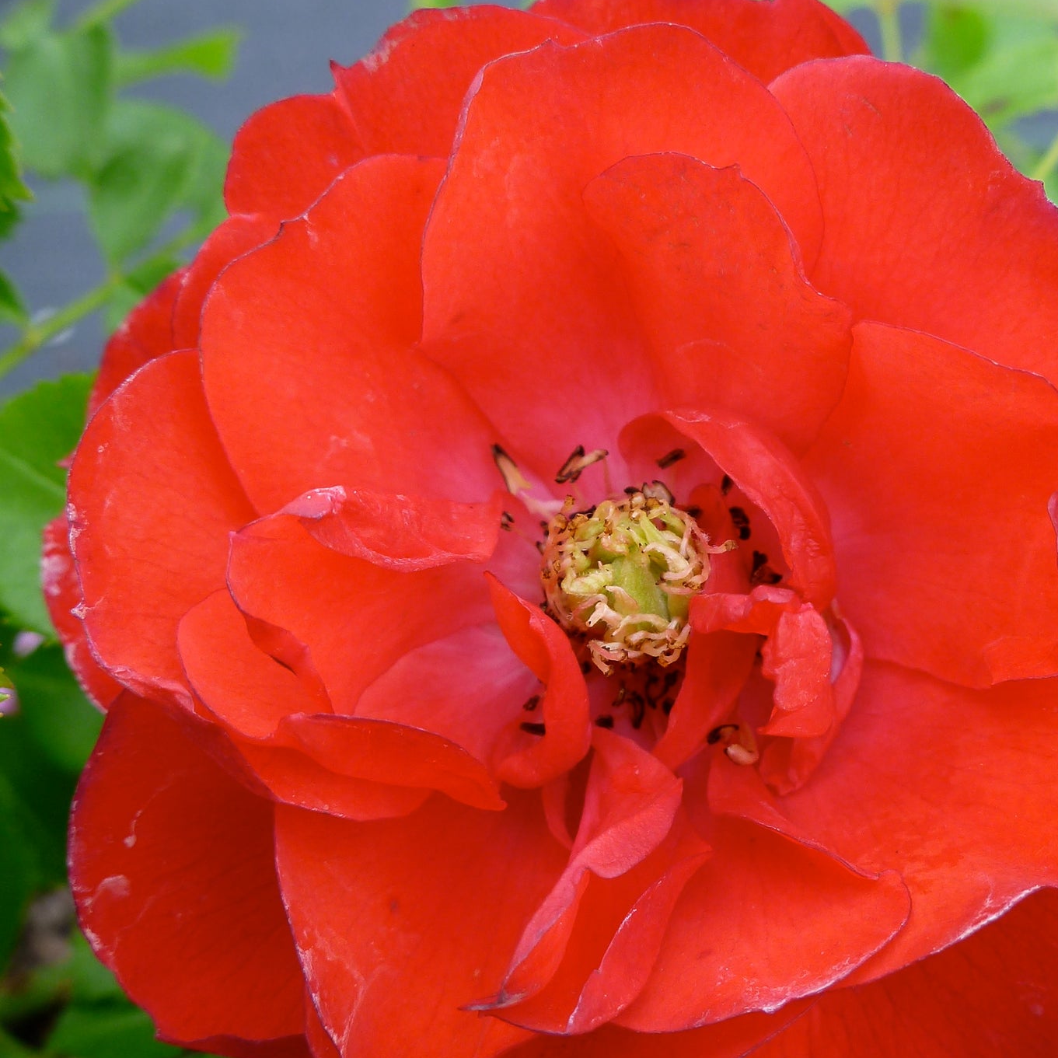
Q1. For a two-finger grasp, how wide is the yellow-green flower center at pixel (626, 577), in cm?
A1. About 1.3 cm.

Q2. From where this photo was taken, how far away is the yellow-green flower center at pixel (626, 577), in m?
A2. Maybe 0.167 m.

